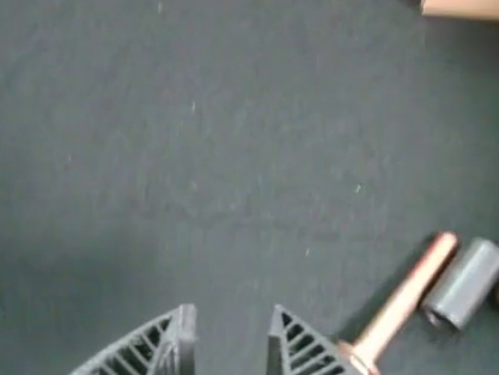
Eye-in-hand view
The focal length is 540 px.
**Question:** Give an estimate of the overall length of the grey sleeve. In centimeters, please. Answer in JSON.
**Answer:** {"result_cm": 4}

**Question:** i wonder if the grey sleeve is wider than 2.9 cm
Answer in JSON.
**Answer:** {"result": false}

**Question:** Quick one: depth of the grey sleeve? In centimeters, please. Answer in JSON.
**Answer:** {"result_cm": 20}

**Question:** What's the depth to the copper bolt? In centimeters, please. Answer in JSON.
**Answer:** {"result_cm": 21}

